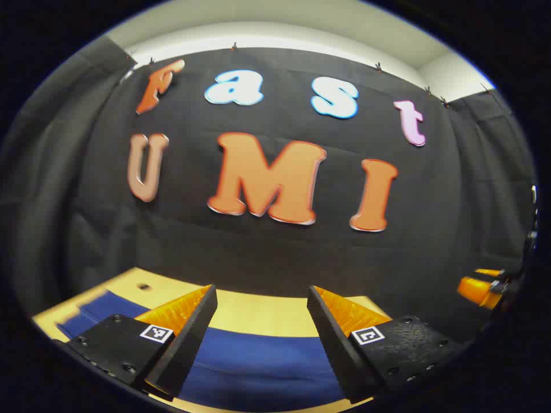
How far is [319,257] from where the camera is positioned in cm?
67.9

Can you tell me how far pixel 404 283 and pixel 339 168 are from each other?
2.388ft

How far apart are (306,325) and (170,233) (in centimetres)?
68.1

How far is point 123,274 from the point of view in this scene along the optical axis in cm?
61.5

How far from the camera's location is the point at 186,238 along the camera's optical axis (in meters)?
0.68

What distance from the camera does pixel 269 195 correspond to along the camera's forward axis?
650mm

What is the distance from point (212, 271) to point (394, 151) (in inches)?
37.98

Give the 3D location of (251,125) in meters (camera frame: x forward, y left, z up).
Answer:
(0.631, 0.088, 0.348)

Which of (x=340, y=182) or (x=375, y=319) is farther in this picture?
(x=340, y=182)

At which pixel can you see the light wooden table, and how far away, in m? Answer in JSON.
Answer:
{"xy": [253, 312], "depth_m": 0.587}

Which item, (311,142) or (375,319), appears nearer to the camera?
(375,319)

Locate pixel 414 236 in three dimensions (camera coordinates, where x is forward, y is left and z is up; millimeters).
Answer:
(662, -648, -149)

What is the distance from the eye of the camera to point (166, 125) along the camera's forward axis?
0.62 m

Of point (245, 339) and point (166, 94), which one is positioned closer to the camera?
point (245, 339)

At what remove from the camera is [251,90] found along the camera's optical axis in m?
0.62

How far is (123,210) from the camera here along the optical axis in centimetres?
66.4

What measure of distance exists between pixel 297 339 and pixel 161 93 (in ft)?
4.24

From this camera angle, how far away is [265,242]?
678 mm
